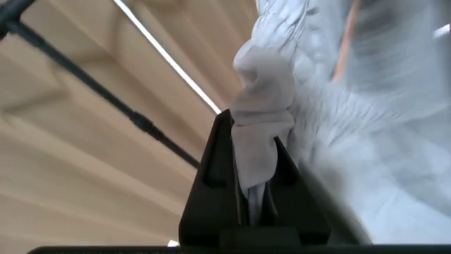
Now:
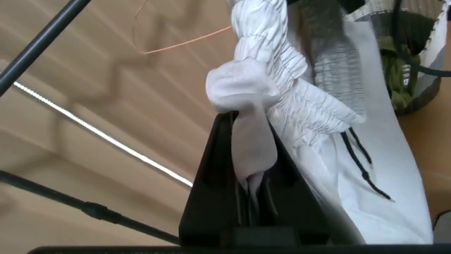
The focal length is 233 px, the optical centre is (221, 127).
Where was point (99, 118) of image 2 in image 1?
[158, 26]
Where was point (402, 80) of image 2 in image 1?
out of view
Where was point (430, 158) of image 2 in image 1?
out of view
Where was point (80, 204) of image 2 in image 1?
[129, 111]
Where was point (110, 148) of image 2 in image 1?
[162, 63]
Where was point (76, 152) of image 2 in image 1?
[129, 58]
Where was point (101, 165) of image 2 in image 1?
[150, 78]
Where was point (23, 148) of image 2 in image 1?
[81, 40]
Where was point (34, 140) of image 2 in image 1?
[91, 34]
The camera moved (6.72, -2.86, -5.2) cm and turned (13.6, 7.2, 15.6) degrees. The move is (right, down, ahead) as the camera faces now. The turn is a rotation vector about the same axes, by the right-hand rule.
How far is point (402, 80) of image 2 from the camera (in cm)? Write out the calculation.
Match in image 1: out of view, so can't triangulate
Depth by eye ~ 76.2 cm
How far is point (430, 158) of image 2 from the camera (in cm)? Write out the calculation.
Match in image 1: out of view, so can't triangulate
Depth by eye ~ 92.8 cm
